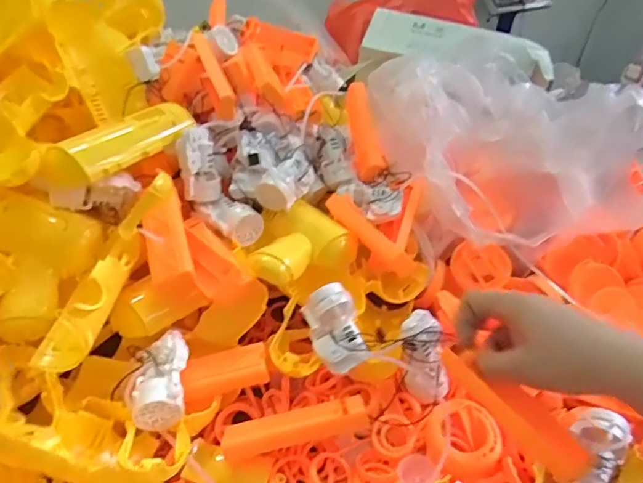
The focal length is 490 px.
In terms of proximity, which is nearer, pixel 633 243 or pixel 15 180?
pixel 15 180

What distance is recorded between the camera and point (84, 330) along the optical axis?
0.33 metres

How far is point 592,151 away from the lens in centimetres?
51.5

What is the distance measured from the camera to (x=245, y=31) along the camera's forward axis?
66.6 cm

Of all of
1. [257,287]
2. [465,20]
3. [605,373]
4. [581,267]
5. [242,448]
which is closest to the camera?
[605,373]

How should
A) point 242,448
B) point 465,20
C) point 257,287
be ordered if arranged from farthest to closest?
point 465,20, point 257,287, point 242,448

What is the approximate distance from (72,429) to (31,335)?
8.7cm

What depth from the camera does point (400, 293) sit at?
18.96 inches

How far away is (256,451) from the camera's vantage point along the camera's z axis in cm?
36.2

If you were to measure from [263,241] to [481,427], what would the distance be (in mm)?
253

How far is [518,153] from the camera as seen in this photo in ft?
1.68

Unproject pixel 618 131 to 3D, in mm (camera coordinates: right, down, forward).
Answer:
(293, -109, 483)

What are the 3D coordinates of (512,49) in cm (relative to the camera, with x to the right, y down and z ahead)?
(28.9, -29.1, 74.2)

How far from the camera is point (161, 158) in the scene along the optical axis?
50.3 centimetres

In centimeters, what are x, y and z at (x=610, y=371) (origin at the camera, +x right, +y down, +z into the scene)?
(17.4, 7.8, 29.4)

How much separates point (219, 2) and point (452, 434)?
0.62 m

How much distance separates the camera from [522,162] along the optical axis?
0.51 m

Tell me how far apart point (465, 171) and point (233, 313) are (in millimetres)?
295

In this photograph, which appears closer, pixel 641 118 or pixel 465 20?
pixel 641 118

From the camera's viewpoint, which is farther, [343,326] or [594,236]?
[594,236]

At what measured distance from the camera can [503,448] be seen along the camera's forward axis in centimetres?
37.0

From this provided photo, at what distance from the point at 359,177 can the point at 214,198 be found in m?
0.16

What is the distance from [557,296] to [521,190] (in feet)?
0.41
